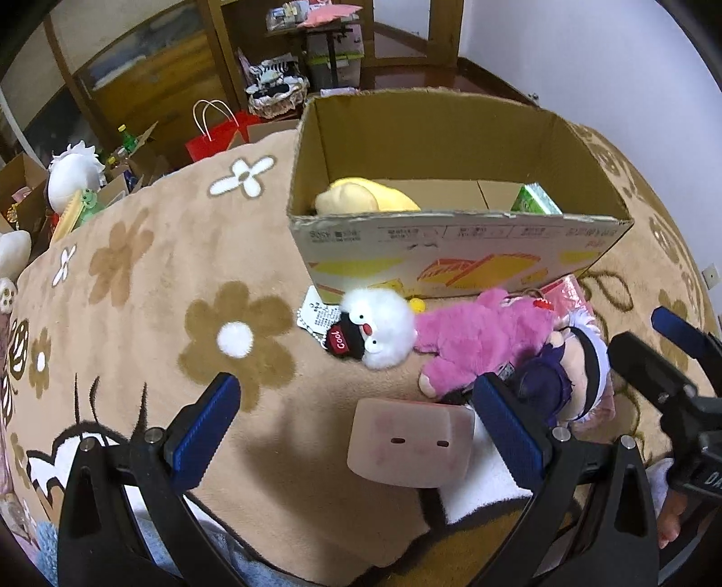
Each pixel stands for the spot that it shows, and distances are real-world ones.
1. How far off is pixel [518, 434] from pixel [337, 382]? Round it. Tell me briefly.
Around 15 cm, point to point.
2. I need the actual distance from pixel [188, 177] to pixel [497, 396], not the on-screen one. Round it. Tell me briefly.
Best guess: 43 cm.
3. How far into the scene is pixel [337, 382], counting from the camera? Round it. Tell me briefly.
Roughly 20 cm.
